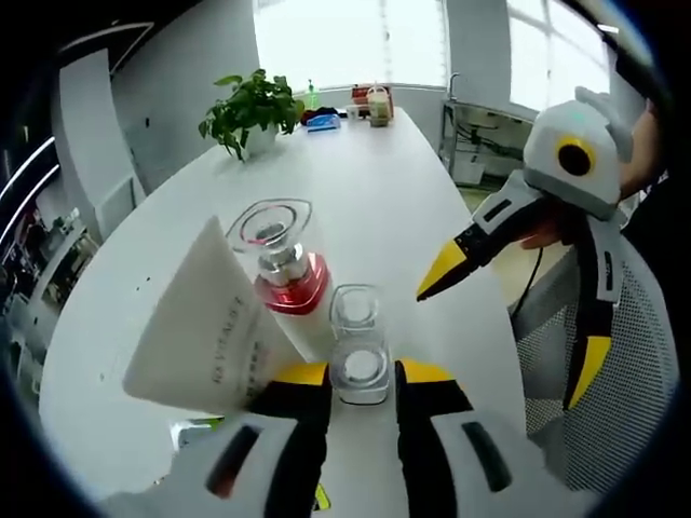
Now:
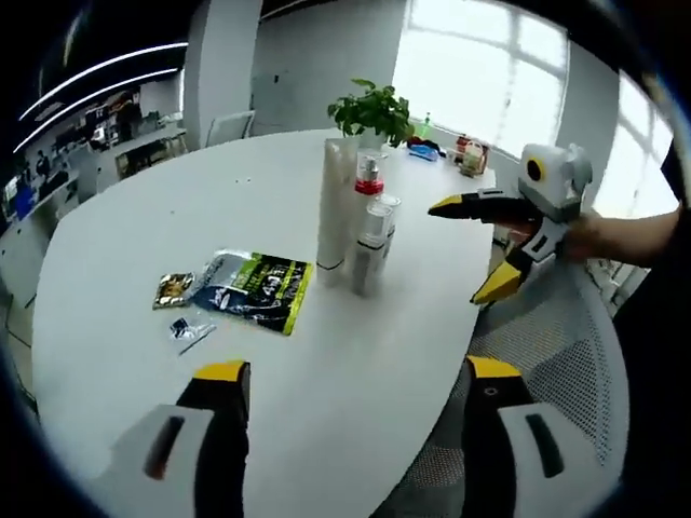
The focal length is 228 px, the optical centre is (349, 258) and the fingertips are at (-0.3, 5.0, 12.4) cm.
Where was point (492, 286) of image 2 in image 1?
[590, 376]
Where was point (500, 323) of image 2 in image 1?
[542, 318]
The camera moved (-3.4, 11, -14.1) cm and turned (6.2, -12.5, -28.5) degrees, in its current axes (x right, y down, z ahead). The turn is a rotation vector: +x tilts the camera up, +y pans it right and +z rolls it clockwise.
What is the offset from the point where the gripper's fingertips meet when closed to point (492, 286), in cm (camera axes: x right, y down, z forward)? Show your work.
Same point in image 1: (590, 376)
Lens distortion: too large to triangulate
Estimated depth: about 16.2 cm
Right of the camera: about 11.9 cm
Down from the camera: about 2.3 cm
From the fingertips = (right, down, depth) - fingertips = (11.9, 2.3, 16.2) - (-0.3, 5.0, 12.4) = (12.2, -2.7, 3.8) cm
Between the fingers? no
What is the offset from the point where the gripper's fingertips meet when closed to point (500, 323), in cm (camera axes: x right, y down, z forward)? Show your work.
Same point in image 1: (542, 318)
Lens distortion: too large to triangulate
Estimated depth: about 26.4 cm
Right of the camera: about 21.5 cm
Down from the camera: about 9.2 cm
From the fingertips = (right, down, depth) - fingertips = (21.5, 9.2, 26.4) - (-0.3, 5.0, 12.4) = (21.8, 4.2, 14.0) cm
Between the fingers? no
